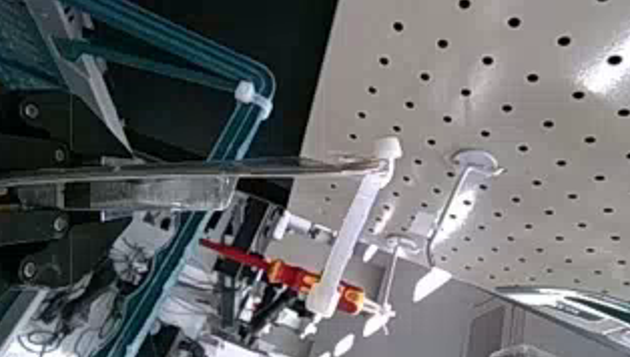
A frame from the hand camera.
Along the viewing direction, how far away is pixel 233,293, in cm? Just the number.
247.4
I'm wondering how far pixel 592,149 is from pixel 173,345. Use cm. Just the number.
382.6
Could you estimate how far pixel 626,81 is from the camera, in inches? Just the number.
9.7
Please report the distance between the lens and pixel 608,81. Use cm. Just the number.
25.0
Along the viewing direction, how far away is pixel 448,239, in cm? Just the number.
45.0
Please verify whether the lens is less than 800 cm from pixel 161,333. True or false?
True.
